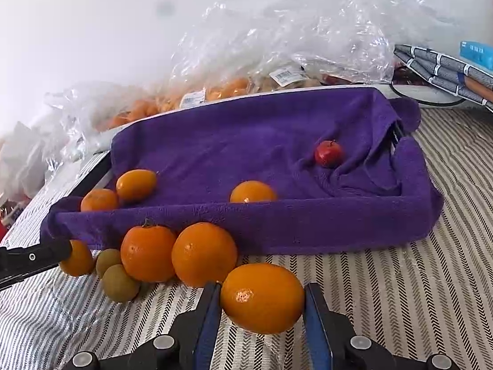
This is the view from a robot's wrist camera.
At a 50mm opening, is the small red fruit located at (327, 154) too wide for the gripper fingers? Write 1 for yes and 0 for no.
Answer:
0
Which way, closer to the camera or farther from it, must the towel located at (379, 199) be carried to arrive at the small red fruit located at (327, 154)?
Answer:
farther
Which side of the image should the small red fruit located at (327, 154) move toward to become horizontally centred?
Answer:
left
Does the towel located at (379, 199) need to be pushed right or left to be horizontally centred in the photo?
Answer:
left
